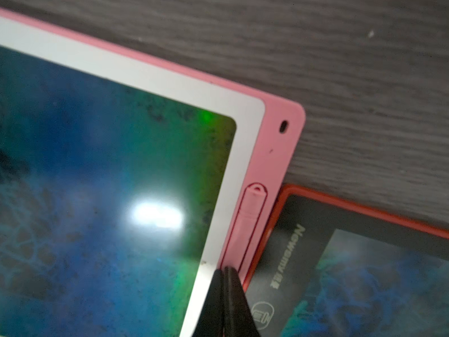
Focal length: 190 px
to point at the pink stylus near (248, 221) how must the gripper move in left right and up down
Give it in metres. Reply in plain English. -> Adjust 0.007 meters to the right and 0.032 meters up.
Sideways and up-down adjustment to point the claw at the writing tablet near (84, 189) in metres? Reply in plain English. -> Adjust 0.064 meters to the left and 0.043 meters up.
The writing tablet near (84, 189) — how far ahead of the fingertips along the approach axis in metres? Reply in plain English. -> Roughly 0.007 meters ahead of the tips.
